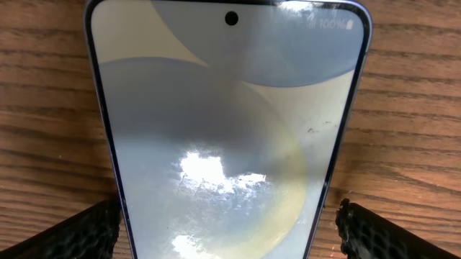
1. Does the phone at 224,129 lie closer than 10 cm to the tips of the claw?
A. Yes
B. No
A
